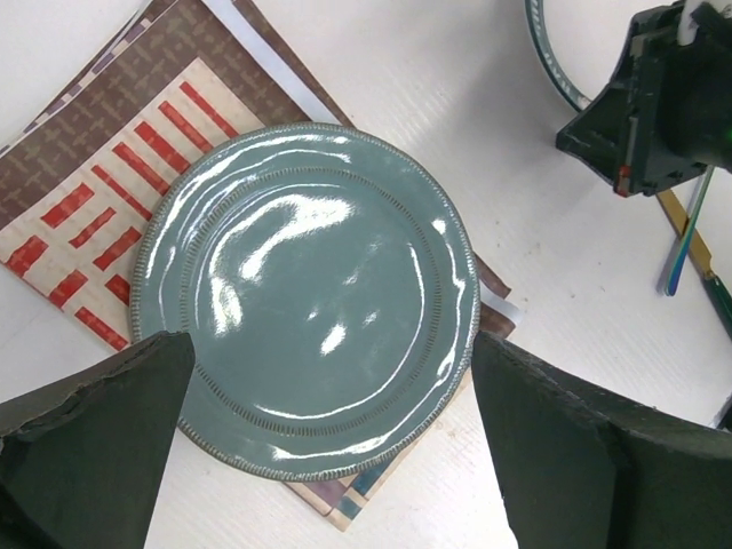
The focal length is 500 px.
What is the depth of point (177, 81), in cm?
30.0
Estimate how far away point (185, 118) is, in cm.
30.4
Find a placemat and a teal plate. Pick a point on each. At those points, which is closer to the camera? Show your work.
Placemat: at (52, 205), depth ≈ 28.2 cm
Teal plate: at (307, 257), depth ≈ 32.3 cm
Depths: 28.2 < 32.3
Answer: placemat
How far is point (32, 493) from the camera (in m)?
0.074
